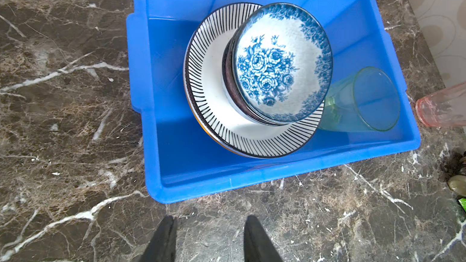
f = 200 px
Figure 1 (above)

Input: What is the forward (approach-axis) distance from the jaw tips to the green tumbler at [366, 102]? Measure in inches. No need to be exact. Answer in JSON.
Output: {"value_in": 9}
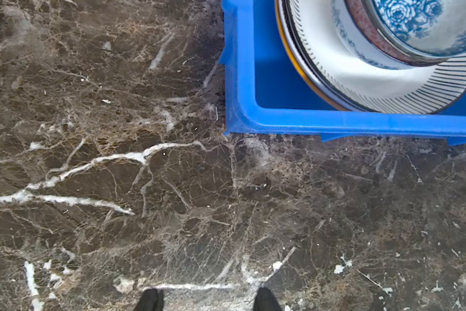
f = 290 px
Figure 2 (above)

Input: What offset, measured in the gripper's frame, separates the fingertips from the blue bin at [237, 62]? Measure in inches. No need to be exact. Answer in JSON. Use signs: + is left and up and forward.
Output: {"left_in": -1, "up_in": 2, "forward_in": 5}
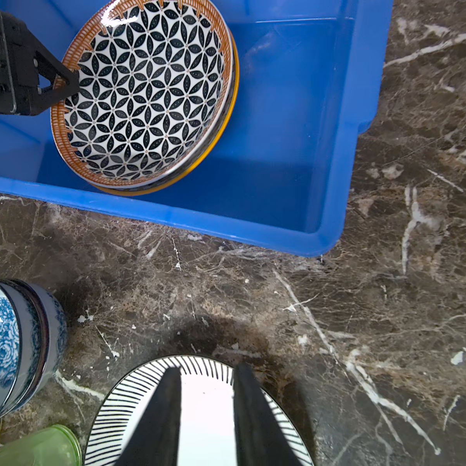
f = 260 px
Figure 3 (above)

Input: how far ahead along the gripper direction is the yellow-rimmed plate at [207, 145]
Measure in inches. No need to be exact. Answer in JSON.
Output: {"value_in": 7}
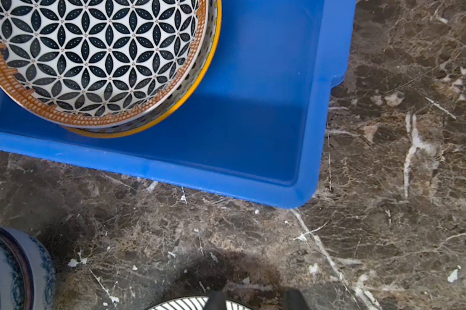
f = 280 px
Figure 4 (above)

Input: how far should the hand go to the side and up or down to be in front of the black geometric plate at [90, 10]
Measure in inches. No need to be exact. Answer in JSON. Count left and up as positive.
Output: {"left_in": 6, "up_in": 3}
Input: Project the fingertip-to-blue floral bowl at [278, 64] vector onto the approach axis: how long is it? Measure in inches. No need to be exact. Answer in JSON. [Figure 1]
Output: {"value_in": 8}
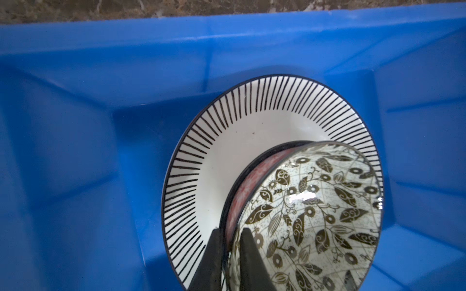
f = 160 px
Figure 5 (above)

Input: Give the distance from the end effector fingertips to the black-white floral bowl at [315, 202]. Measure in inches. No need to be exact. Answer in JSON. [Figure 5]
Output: {"value_in": 3}
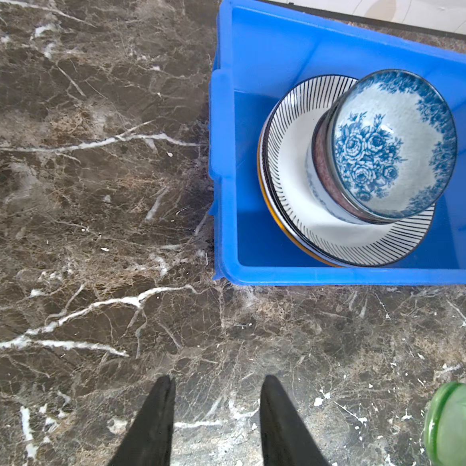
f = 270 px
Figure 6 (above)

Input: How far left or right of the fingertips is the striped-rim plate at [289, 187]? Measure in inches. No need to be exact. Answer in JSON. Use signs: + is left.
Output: {"left_in": -3}
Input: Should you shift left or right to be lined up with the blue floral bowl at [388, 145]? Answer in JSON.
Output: {"value": "right"}
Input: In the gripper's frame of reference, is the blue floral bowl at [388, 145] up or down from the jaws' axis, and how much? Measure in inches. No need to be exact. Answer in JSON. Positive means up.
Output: {"up_in": 2}
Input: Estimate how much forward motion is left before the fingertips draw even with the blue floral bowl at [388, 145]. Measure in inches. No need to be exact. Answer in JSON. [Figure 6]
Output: {"value_in": 9}
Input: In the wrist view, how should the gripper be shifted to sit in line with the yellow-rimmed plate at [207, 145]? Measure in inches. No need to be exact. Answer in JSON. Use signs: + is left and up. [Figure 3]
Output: {"left_in": 0, "up_in": 2}
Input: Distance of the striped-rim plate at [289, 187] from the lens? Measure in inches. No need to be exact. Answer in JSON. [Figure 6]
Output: {"value_in": 11}
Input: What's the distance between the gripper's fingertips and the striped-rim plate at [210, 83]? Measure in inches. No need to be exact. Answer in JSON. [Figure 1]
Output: {"value_in": 8}
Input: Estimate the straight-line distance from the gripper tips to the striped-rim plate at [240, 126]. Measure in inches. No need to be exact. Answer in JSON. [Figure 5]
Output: {"value_in": 3}
